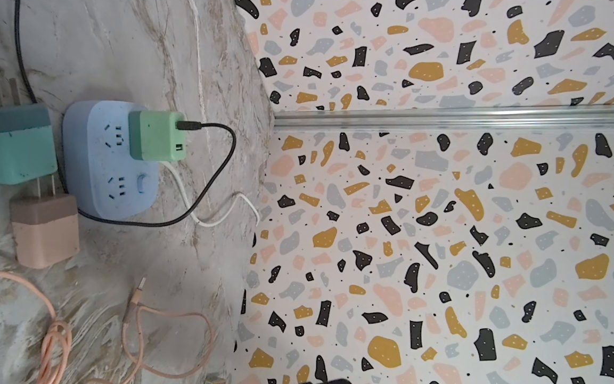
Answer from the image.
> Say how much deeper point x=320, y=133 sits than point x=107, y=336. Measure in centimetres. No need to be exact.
61 centimetres
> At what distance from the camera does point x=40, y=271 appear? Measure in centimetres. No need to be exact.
25 centimetres
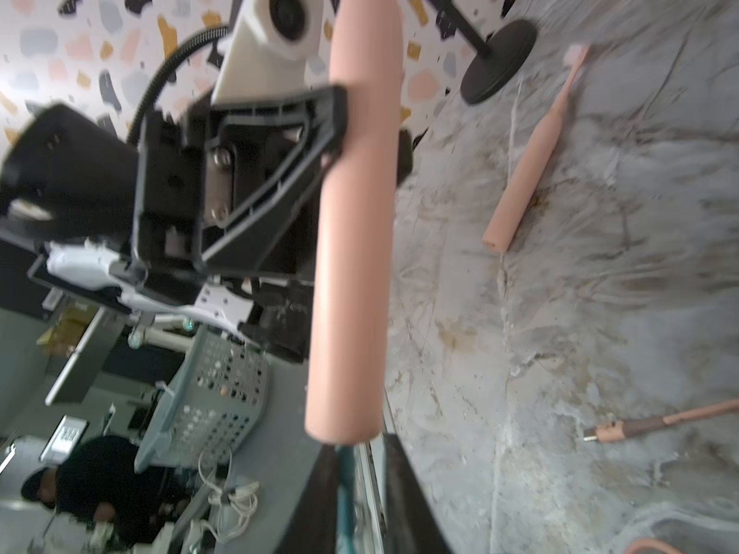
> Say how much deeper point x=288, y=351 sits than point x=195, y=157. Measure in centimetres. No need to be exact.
25 centimetres
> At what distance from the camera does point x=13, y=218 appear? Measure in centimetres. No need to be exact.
16 centimetres
